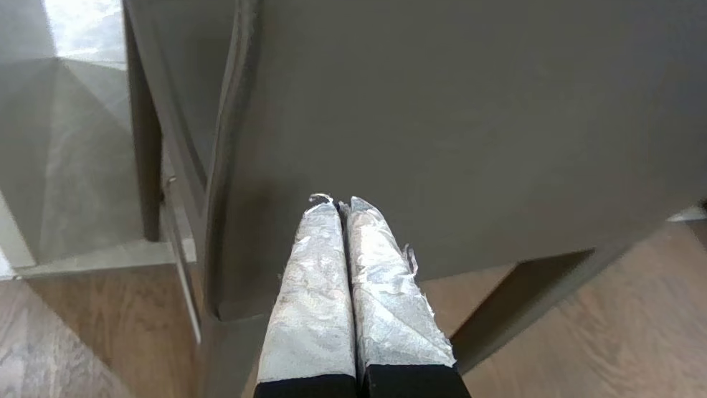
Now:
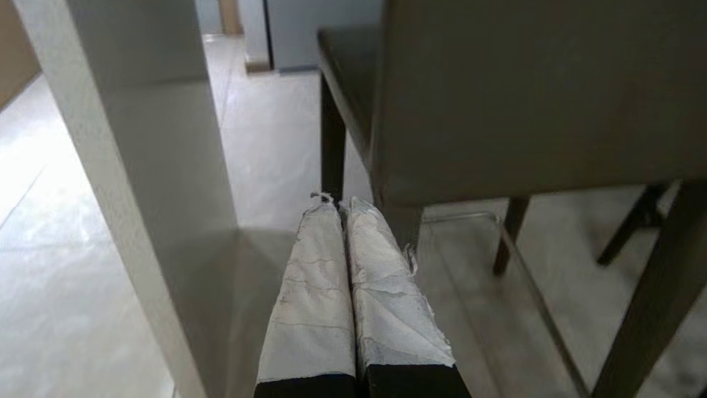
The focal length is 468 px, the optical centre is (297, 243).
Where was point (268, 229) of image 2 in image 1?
[93, 61]
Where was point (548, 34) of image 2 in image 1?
out of view
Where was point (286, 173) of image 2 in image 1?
[116, 2]
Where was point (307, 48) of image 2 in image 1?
out of view
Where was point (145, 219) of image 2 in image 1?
out of view
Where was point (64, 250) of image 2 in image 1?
out of view
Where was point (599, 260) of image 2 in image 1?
hidden
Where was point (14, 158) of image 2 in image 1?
out of view
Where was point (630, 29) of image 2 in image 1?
out of view
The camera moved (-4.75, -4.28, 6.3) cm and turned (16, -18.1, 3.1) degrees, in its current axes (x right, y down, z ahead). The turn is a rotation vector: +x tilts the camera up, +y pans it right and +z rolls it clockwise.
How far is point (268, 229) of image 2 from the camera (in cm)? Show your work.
Match in image 1: (93, 61)
Lens distortion: small
Without the rotation = (93, 61) rotated by (-16, 18.1, -3.1) degrees = (255, 215)
Disparity in y = 215 − 229 = -14 px
Pixels from centre = 215 − 243 = -28 px
Depth = (focal length × move down − pixels from centre × move ahead) / disparity = (468 × (-4.28) − (-28) × 6.3) / (-14) = (-2003.04 − (-176.4)) / (-14) = -1826.64 / (-14) = 130.5 cm
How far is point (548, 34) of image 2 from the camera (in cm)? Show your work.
Match in image 1: out of view, so can't triangulate
Depth ≈ 32.3 cm
